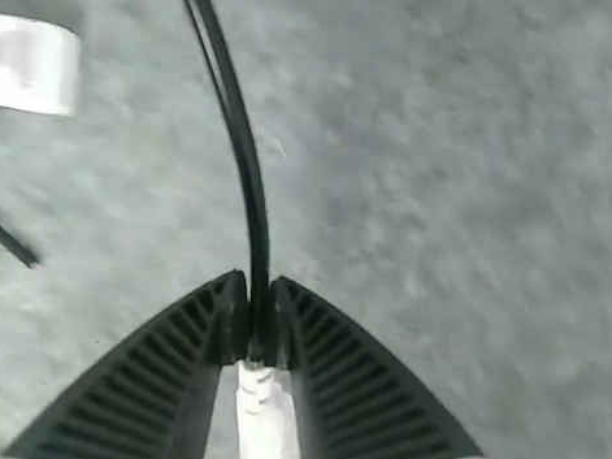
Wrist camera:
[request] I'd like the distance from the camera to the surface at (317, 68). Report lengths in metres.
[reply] 0.199 meters.
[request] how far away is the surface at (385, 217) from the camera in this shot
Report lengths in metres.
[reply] 0.207 meters.
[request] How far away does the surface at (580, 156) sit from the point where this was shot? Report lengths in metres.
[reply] 0.196 meters.
